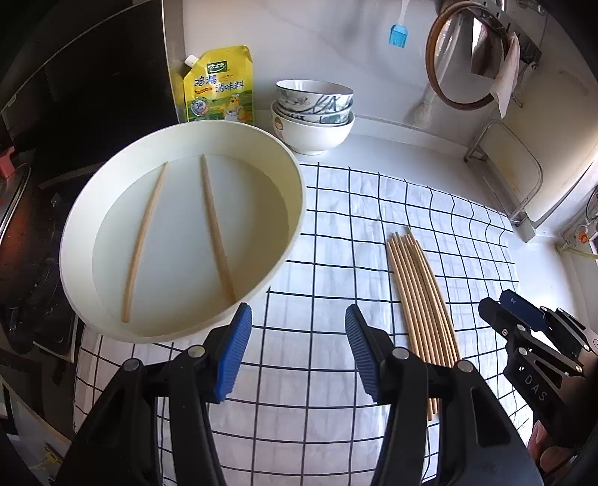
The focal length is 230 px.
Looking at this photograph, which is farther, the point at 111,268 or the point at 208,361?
the point at 111,268

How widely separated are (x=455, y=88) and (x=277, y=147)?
15.97 inches

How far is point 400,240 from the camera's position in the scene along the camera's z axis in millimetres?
275

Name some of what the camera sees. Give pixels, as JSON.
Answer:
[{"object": "dark stove", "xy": [34, 232]}]

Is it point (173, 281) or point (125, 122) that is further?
point (125, 122)

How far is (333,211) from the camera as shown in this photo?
0.289 m

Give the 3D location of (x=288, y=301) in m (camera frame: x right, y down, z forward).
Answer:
(-0.009, 0.050, 0.226)

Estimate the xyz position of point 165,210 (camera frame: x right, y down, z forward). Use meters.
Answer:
(-0.158, -0.049, 0.238)

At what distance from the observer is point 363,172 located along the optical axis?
0.309m

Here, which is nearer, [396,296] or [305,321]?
[305,321]

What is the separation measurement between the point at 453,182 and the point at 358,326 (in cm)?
44.3

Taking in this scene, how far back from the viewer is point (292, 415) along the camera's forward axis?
168 mm

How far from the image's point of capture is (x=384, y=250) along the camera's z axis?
0.269 m

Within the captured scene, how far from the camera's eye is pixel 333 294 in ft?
0.766

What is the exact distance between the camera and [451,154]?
0.437 m

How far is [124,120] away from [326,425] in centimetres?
49.8

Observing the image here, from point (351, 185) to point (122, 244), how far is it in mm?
308

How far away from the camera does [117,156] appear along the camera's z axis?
0.705 ft
